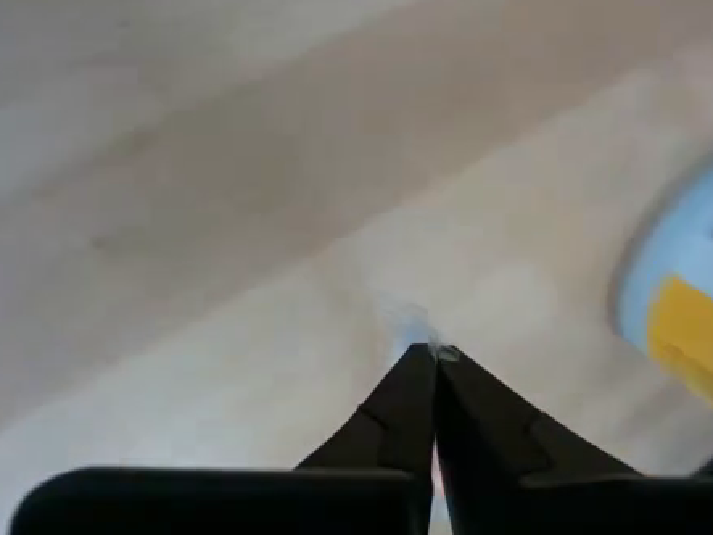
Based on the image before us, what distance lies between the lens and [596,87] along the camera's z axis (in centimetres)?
15.0

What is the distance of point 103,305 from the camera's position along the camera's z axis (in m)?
0.12

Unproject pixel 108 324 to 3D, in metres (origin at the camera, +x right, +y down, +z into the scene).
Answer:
(-0.057, 0.013, 0.123)

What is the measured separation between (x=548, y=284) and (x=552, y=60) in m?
0.09

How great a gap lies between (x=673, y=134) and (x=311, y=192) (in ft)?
0.44

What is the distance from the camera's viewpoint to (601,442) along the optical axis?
309mm

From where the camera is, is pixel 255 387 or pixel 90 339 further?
pixel 255 387

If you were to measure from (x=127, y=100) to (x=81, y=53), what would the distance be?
1.0cm

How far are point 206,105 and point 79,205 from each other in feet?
0.10

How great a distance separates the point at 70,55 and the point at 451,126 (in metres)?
0.09

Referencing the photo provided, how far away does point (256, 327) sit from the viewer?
0.466 feet

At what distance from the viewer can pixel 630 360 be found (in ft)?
0.86

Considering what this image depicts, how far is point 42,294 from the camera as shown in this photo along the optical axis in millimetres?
112

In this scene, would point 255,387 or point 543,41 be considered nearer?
point 543,41

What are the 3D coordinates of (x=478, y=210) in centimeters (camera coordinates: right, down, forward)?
(3.7, -1.7, 15.6)

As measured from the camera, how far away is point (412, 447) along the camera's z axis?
6.3 cm

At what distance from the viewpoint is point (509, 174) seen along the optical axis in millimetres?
153

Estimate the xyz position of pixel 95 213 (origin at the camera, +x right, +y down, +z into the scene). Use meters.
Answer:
(-0.053, -0.011, 0.108)

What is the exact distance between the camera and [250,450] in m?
0.17

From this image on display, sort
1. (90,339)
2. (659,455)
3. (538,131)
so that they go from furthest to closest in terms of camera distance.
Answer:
(659,455) > (538,131) > (90,339)

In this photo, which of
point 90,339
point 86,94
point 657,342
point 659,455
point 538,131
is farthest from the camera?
point 659,455

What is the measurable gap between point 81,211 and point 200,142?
0.03m

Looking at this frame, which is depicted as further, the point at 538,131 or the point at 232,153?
the point at 538,131
